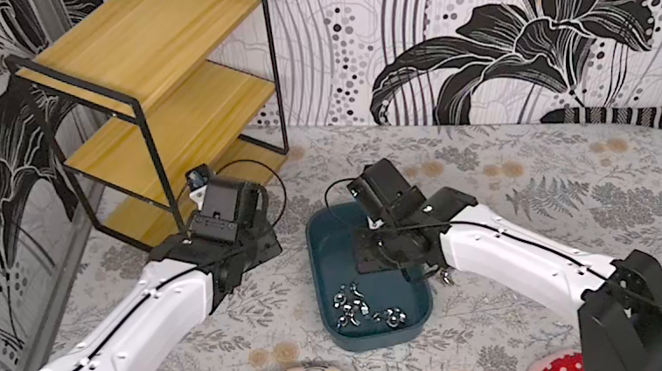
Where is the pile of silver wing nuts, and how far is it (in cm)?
(351, 309), 97.9 cm
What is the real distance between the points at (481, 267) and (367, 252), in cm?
23.0
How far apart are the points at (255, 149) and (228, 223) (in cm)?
52.1
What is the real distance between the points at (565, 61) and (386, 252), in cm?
57.5
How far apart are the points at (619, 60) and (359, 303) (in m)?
0.651
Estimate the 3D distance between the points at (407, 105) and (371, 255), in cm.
45.9
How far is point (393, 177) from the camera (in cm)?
76.3
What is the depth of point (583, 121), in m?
1.252
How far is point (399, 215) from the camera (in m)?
0.745
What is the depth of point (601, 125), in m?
1.245
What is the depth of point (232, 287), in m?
0.659
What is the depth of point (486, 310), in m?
0.991
